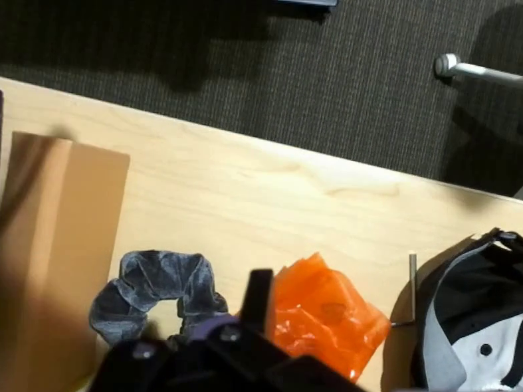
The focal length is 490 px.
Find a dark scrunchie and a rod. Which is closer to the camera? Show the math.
Dark scrunchie: at (155, 296), depth ≈ 33.7 cm
Rod: at (413, 286), depth ≈ 39.2 cm
Depths: 33.7 < 39.2
Closer: dark scrunchie
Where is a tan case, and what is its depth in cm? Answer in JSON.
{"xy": [56, 252], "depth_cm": 28.8}
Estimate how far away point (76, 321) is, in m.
0.32
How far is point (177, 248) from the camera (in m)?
0.36
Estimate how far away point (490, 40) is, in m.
1.19
